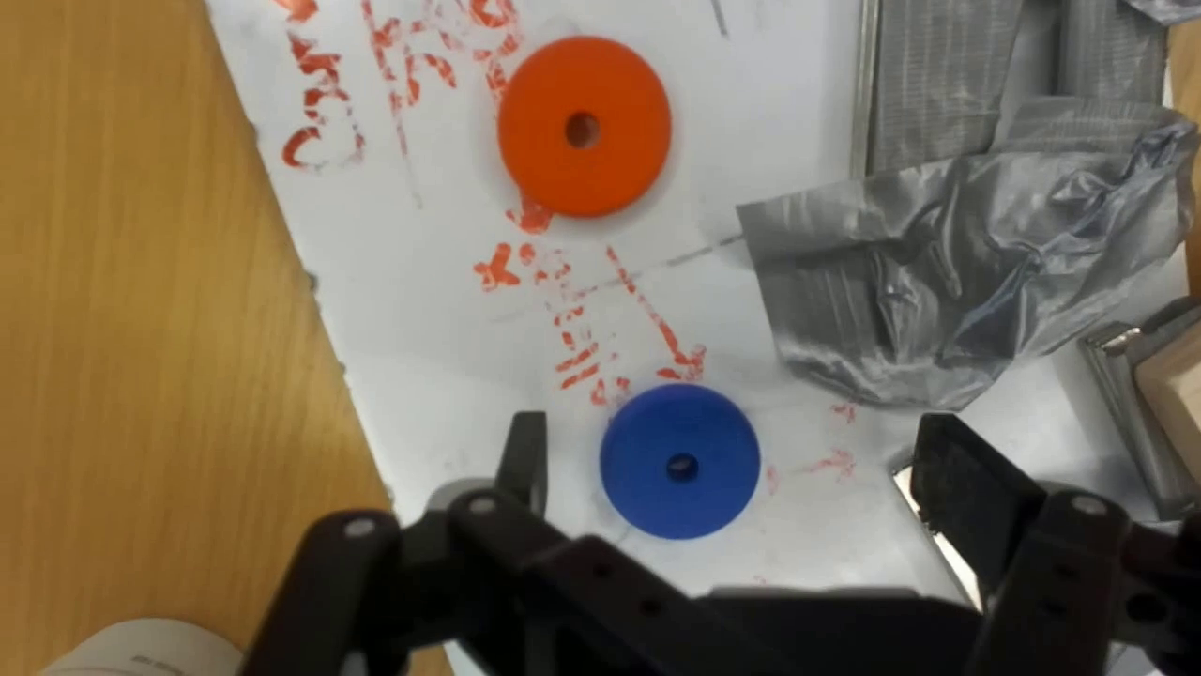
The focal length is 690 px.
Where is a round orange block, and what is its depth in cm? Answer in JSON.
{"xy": [585, 111], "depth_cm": 14.3}
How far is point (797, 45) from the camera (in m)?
0.15
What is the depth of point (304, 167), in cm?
15.7
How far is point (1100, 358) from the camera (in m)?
0.16
